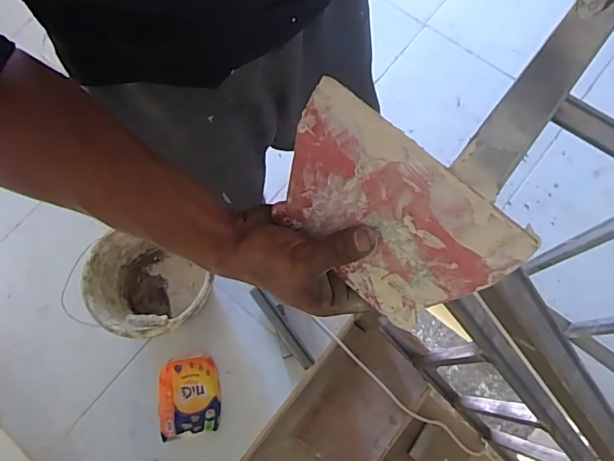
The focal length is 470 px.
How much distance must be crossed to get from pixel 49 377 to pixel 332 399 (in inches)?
27.44

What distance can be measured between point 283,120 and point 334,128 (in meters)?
0.330

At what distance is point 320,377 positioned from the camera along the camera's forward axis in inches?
47.99

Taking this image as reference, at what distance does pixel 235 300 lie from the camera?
1198mm

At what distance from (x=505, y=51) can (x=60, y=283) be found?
56.09 inches

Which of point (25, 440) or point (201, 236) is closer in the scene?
point (201, 236)

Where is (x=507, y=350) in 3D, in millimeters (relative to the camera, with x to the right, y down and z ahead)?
(257, 153, 604)

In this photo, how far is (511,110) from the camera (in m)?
0.306

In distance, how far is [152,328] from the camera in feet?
3.272

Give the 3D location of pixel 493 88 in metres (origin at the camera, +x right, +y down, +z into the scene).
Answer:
(0.540, -0.411, 1.360)

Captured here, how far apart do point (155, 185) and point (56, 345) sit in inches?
41.32

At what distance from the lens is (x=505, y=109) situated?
12.07 inches

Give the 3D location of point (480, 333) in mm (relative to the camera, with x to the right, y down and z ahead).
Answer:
(208, 123, 566)

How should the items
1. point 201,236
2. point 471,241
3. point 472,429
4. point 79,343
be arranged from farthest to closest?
point 472,429, point 79,343, point 201,236, point 471,241

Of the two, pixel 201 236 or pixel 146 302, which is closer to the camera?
pixel 201 236

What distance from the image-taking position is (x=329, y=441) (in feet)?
3.882

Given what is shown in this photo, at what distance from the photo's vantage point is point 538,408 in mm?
666

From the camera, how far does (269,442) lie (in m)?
1.201

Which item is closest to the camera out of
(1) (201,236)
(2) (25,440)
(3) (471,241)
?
(3) (471,241)

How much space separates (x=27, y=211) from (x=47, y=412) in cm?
51.3

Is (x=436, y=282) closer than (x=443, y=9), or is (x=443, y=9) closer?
(x=436, y=282)

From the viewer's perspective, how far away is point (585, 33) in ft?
1.056

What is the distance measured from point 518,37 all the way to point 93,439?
1.605 meters
